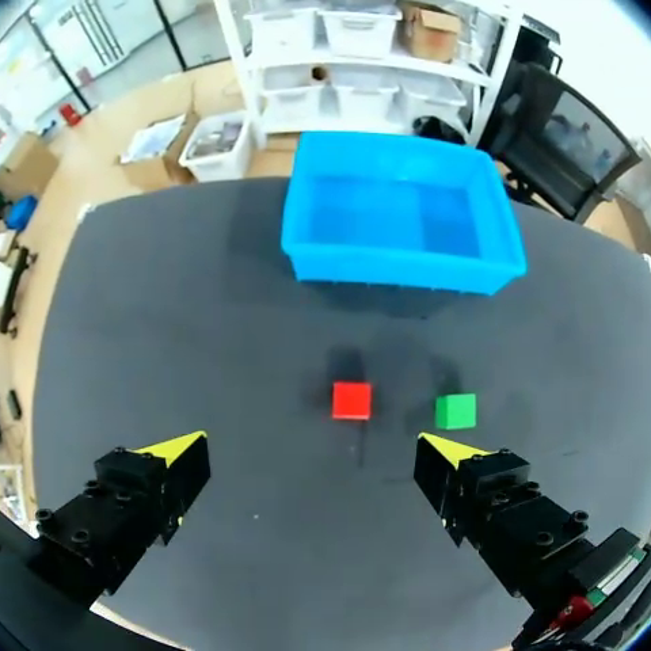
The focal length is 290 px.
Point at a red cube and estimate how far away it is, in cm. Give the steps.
Pixel: (351, 396)
Endpoints: (332, 401), (370, 401)
Span in the image = 370 - 332 = 38 px
Real span ≈ 3.2 cm
Distance from the camera = focal length * real span / span in the image = 290 * 3.2 / 38 = 24.4 cm
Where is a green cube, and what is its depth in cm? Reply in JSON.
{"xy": [455, 410], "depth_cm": 22.3}
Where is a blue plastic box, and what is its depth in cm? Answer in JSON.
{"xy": [406, 210], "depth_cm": 30.8}
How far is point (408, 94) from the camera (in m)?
0.89
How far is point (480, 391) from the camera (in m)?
0.25
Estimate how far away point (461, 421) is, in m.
0.22
